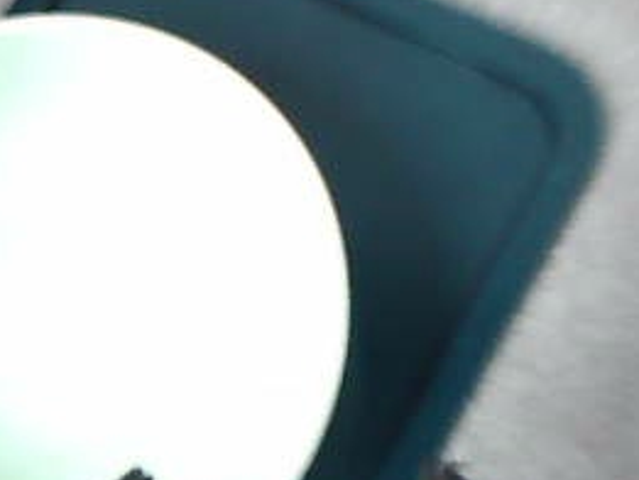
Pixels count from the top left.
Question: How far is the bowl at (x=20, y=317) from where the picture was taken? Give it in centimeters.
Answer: Approx. 27.9 centimeters

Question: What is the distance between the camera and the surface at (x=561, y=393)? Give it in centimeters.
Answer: Approx. 27.4 centimeters

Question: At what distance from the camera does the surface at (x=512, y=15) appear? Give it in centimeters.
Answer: Approx. 30.4 centimeters

